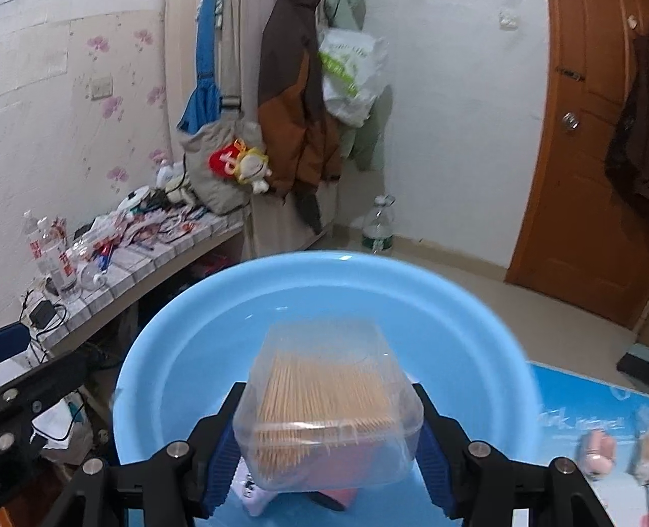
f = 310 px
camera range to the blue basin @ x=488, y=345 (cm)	19
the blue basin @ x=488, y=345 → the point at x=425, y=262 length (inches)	57
